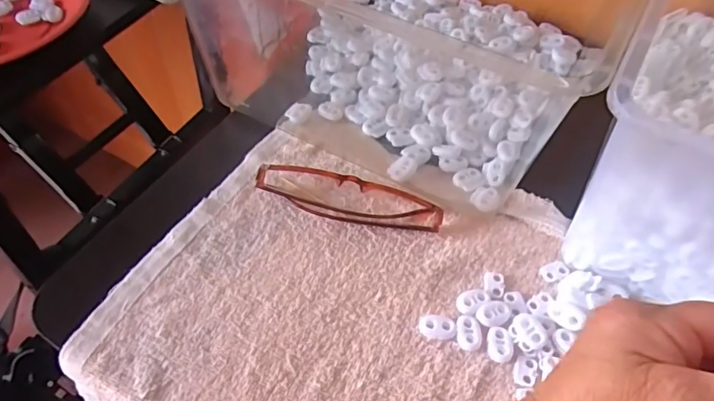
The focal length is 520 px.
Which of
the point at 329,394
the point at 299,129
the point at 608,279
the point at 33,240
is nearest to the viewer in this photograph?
the point at 329,394

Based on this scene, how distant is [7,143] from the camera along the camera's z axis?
586mm

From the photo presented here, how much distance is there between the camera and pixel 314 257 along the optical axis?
0.36 m

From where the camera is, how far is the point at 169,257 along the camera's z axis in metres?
0.35

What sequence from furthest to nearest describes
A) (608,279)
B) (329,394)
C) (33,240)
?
(33,240), (608,279), (329,394)

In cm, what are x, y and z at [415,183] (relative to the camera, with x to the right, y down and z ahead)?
(4.4, -1.3, 39.7)

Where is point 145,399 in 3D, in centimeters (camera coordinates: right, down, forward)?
(-12.2, 11.4, 28.9)

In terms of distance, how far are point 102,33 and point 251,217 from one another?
1.019 ft

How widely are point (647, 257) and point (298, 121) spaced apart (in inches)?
10.56

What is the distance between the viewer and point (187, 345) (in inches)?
12.30

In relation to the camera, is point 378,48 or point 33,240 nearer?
point 378,48

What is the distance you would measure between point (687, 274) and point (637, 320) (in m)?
0.12

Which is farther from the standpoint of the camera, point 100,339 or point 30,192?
point 30,192

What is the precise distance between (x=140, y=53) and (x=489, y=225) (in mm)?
866

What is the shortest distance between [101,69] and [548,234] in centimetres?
57.6

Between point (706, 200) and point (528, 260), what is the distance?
4.22 inches

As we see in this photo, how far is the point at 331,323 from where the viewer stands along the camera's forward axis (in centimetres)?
32.7

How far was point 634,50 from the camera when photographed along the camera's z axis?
27.4 cm

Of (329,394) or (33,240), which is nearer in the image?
(329,394)

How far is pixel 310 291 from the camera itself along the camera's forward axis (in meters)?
0.34

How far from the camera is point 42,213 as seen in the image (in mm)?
620

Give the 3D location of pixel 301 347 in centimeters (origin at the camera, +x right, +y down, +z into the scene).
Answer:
(-3.4, 9.0, 31.6)

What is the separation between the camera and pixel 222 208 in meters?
0.38
